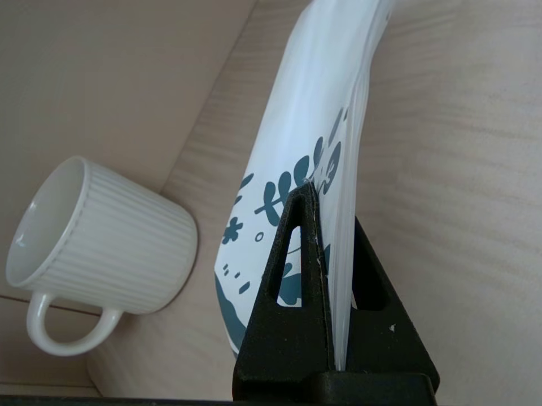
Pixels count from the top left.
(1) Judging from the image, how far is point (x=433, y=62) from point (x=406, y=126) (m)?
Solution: around 0.044 m
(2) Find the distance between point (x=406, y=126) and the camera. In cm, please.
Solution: around 20.6 cm
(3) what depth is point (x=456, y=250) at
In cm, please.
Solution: around 16.3 cm
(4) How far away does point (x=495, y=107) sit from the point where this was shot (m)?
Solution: around 0.180 m
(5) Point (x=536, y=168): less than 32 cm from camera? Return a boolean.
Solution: true
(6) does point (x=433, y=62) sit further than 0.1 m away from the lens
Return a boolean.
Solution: true
